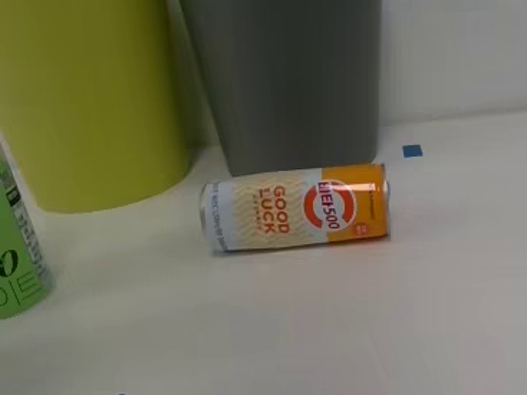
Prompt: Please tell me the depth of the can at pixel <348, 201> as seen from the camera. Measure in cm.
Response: 38.8 cm

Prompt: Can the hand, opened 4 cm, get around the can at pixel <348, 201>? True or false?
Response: false

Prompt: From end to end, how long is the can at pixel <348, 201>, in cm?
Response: 13.0 cm

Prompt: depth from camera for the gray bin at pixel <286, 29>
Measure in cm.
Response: 46.0 cm

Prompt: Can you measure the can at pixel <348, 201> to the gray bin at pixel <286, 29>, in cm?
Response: 17.1 cm

